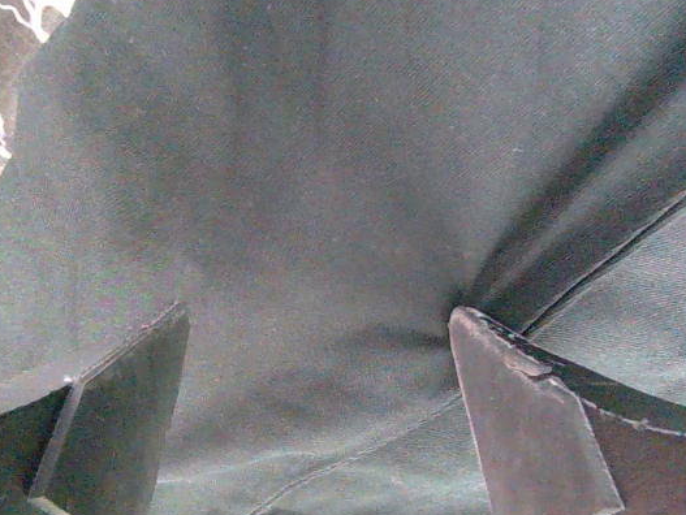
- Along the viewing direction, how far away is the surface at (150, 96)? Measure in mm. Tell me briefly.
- 140 millimetres or so.
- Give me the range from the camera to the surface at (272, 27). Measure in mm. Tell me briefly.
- About 121 millimetres from the camera.
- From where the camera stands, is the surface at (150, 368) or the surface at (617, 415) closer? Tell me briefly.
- Pretty sure it's the surface at (617, 415).
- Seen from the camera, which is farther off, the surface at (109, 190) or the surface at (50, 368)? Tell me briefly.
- That's the surface at (109, 190).
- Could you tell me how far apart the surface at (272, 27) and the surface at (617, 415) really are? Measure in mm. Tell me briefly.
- ~108 millimetres
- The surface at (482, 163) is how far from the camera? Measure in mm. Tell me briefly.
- It's 120 millimetres away.
